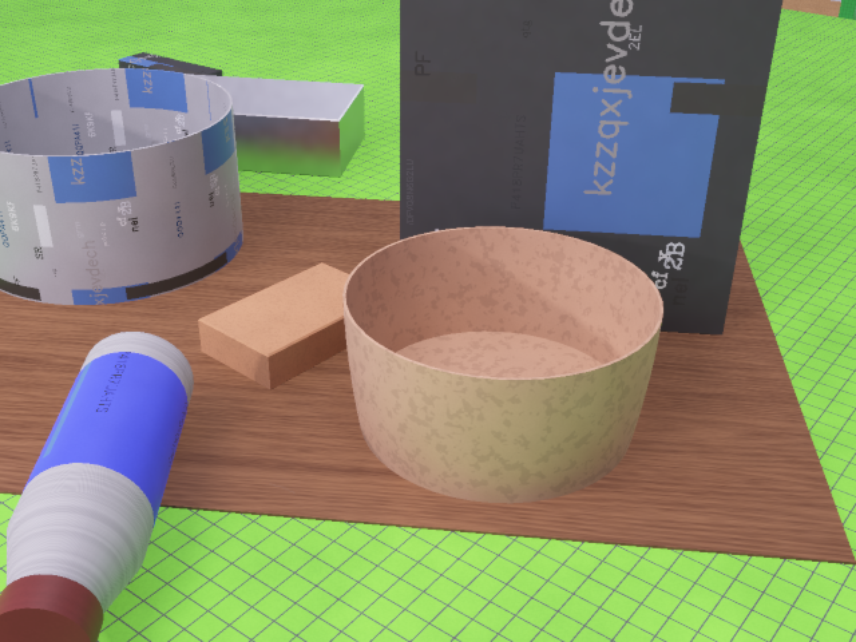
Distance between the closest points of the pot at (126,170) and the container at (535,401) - 12.3 centimetres
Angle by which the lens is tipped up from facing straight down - 60°
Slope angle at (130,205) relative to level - 90°
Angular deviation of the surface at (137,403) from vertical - 60°
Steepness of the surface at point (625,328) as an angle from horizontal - 85°
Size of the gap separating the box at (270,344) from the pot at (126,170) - 5.6 centimetres
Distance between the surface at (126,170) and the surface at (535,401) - 23.6 centimetres
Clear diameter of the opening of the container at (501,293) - 12.0 centimetres
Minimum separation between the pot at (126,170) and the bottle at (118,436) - 10.1 centimetres
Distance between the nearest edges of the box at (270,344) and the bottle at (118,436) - 3.4 centimetres
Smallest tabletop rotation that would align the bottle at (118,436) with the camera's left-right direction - 88°
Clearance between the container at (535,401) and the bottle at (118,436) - 6.2 centimetres
